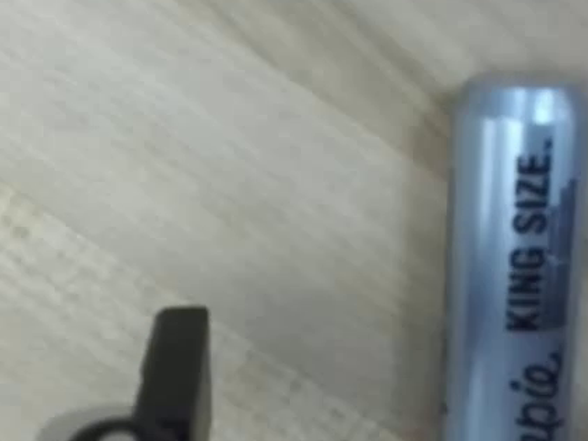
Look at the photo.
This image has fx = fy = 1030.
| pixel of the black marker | <514, 338> |
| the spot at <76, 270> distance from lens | 6.9 inches. |
